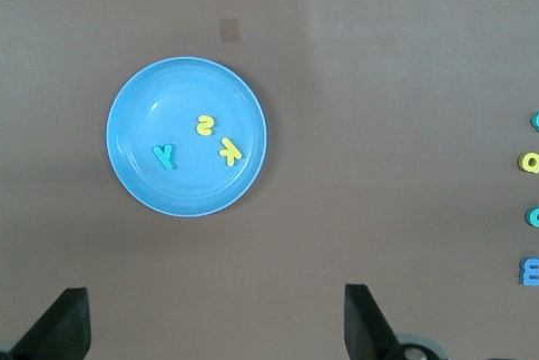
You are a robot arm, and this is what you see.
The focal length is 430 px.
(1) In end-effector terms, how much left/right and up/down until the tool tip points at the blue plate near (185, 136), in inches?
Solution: left 2.7 inches, up 0.8 inches
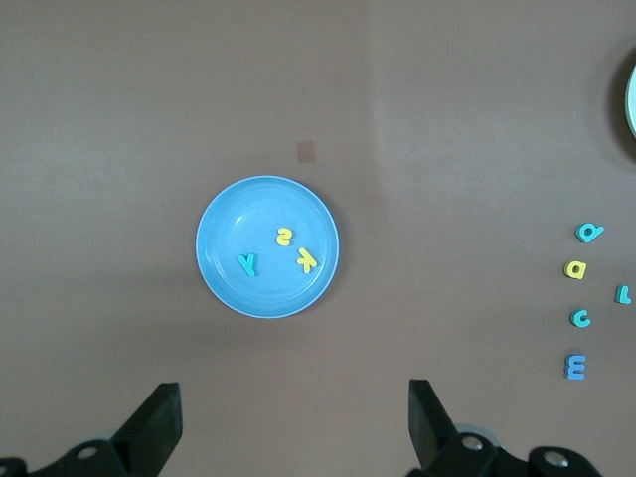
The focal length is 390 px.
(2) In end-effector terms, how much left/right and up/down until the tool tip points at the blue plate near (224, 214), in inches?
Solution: left 5.0 inches, up 2.7 inches
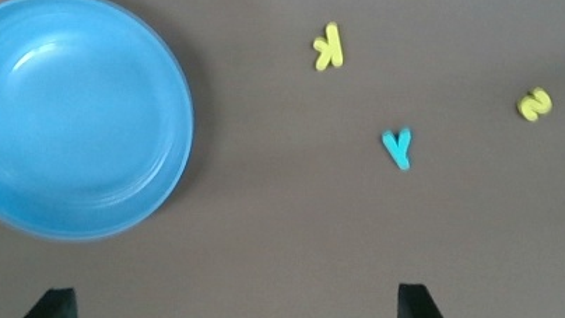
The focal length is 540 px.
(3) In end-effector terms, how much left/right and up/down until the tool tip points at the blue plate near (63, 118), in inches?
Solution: left 6.3 inches, up 0.7 inches
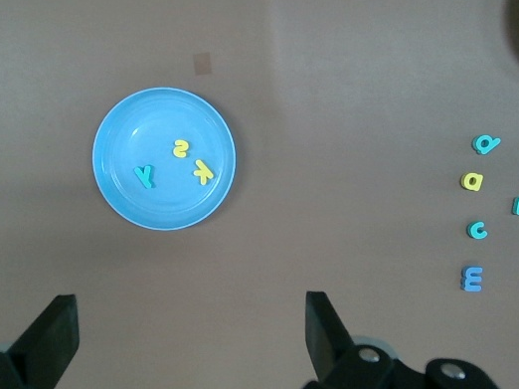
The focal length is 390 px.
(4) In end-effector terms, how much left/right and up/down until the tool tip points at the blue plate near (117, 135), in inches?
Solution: left 5.1 inches, up 2.2 inches
